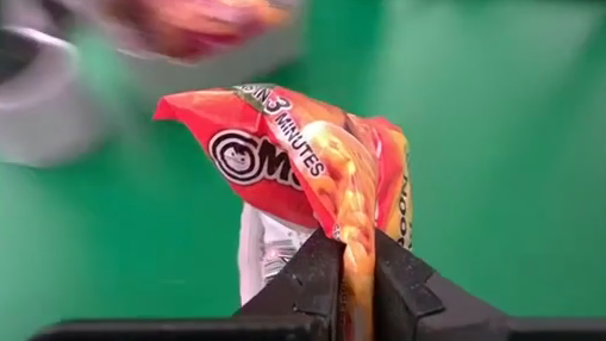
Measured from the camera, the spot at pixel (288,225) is 121 mm away.
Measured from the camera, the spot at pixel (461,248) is 295 mm away.
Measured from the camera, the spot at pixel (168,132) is 364 mm away.
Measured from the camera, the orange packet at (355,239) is 85 mm away.
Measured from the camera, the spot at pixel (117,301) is 266 mm away.
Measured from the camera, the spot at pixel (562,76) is 431 mm away.
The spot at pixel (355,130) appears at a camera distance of 112 mm.
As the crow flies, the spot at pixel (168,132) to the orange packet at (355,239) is 315 mm.
